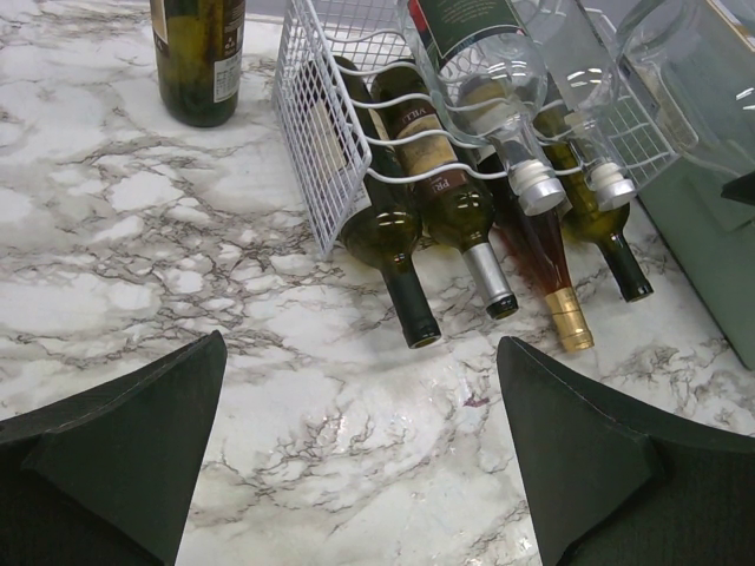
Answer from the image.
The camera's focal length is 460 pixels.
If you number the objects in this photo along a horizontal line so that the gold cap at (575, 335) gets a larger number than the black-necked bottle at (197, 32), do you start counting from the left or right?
left
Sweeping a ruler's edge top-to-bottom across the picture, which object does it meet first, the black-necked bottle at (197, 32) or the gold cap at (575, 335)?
the black-necked bottle
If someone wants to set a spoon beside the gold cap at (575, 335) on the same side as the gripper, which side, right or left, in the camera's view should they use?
left
